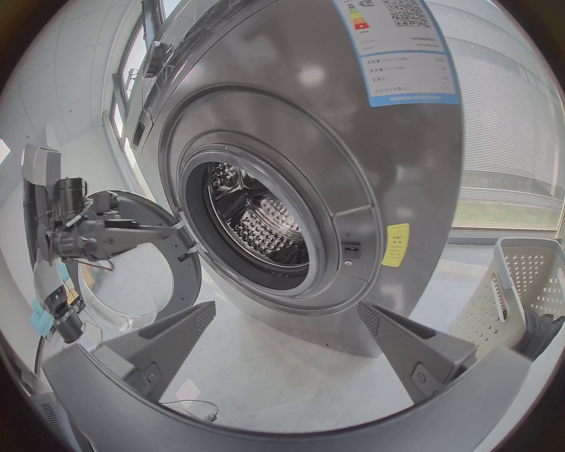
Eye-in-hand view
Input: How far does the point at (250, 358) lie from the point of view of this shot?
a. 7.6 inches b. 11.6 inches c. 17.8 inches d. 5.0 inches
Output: c
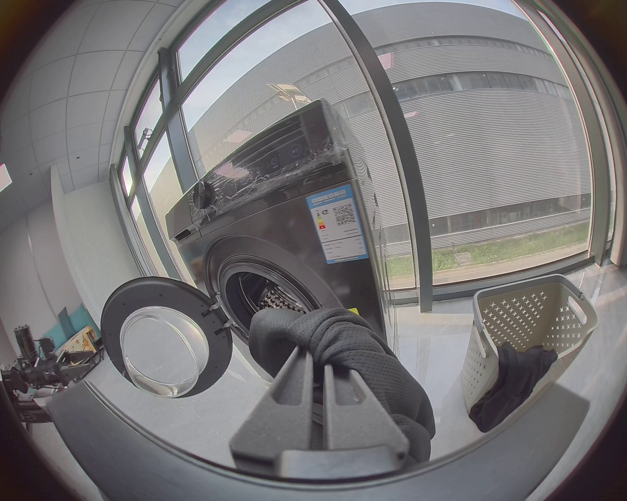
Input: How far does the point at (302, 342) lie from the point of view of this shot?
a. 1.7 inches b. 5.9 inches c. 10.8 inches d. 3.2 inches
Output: d
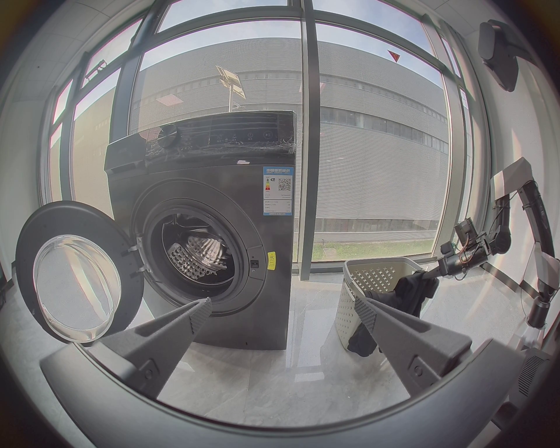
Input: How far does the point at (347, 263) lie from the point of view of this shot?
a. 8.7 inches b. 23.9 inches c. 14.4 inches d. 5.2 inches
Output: b
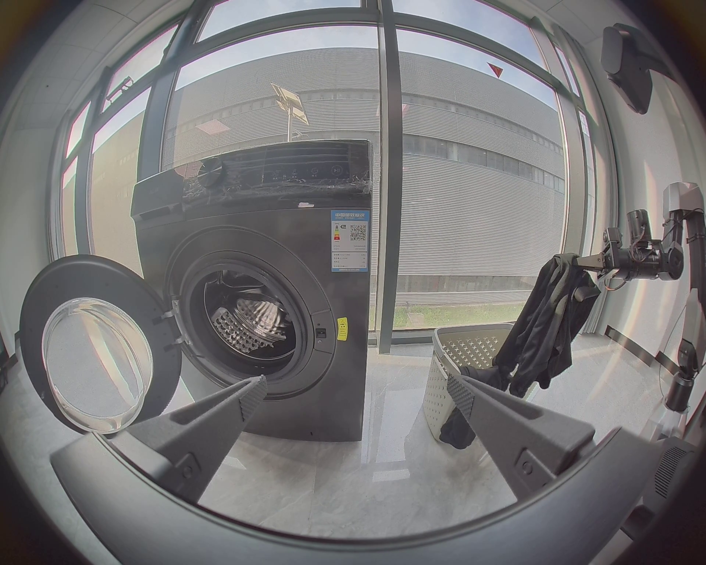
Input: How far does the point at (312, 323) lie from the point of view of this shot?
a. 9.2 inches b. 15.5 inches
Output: b
